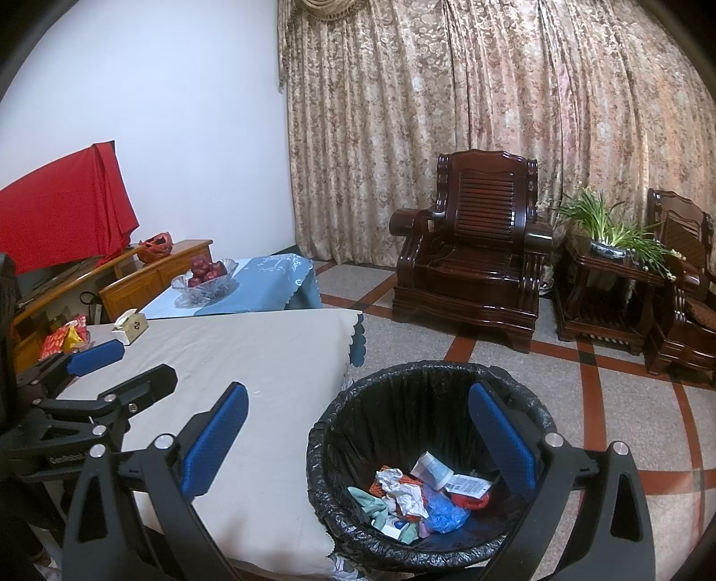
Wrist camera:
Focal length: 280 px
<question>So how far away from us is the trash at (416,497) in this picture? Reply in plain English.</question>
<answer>It's roughly 40.8cm from the lens.</answer>
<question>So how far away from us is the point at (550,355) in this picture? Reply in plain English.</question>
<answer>It's roughly 114.5cm from the lens.</answer>
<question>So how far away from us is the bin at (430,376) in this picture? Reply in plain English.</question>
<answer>It's roughly 44.3cm from the lens.</answer>
